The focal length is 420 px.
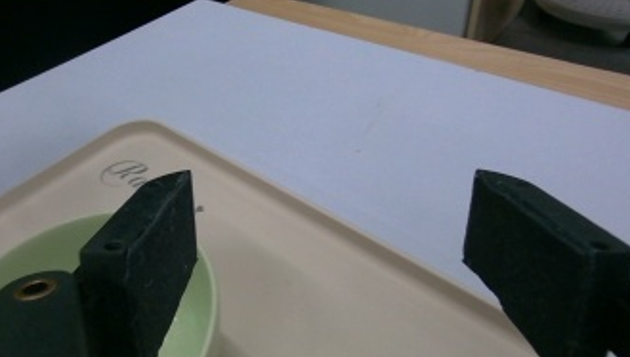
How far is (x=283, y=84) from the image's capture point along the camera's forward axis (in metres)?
0.40

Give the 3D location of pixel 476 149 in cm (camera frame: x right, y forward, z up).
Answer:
(12.0, 31.5, 2.2)

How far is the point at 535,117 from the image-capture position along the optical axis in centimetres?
33.9

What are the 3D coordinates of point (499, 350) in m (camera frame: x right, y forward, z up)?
(0.089, 0.206, -0.083)

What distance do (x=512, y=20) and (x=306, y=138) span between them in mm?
1720

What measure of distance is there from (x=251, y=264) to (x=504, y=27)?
1757 mm

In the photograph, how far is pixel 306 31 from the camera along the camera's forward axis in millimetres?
485

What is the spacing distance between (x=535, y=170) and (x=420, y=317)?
0.481 feet

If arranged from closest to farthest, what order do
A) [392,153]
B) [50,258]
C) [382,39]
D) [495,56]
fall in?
[50,258], [392,153], [495,56], [382,39]

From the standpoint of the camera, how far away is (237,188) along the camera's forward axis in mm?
298

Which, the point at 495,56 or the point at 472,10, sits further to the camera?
the point at 472,10

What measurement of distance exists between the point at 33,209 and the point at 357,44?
0.34 m

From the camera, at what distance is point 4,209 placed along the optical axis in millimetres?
295

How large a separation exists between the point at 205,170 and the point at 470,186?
0.19 m

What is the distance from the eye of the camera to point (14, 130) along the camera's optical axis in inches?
14.79

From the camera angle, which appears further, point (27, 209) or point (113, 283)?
point (27, 209)

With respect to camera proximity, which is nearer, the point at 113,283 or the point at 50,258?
the point at 113,283

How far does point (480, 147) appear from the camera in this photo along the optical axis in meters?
0.32

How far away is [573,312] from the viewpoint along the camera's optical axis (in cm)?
7.0

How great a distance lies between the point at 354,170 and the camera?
1.006 ft

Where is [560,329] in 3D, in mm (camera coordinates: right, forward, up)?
(42, 73, -26)

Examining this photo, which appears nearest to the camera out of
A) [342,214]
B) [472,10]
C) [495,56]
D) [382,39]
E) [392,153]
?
[342,214]

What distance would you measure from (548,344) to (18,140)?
1.410 ft
